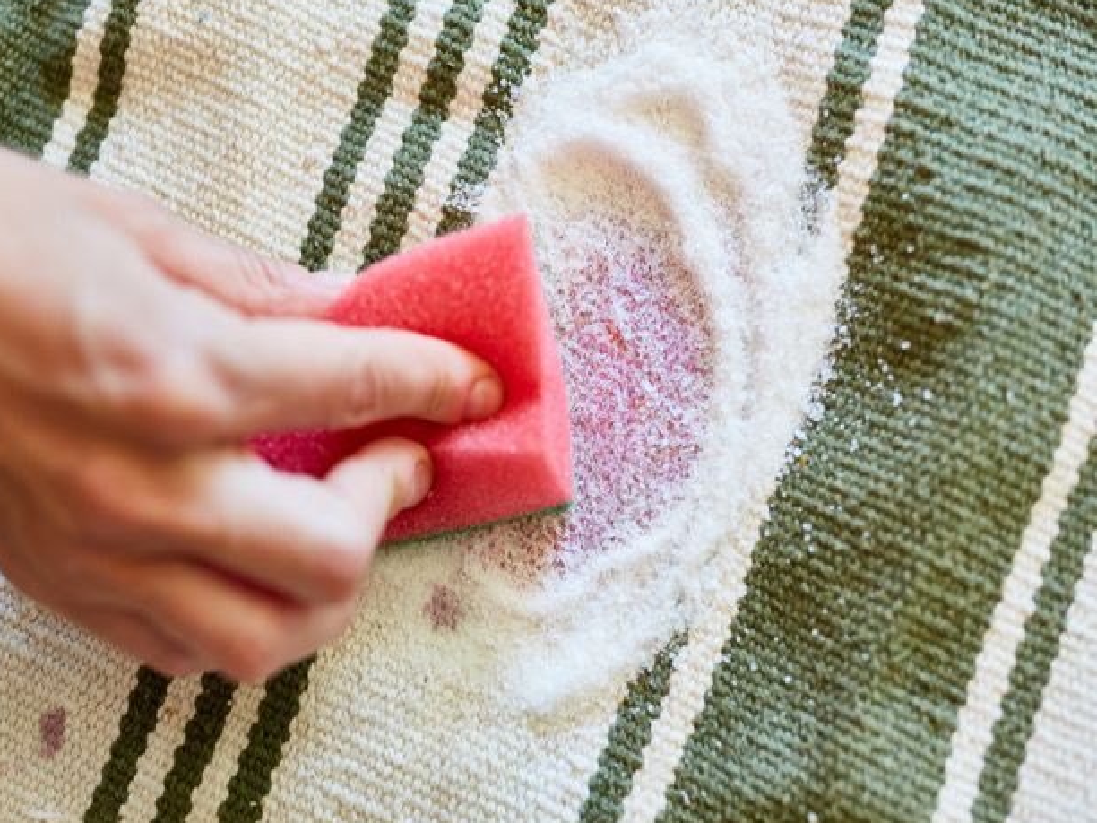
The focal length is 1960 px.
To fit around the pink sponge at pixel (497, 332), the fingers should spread 7.0 cm.
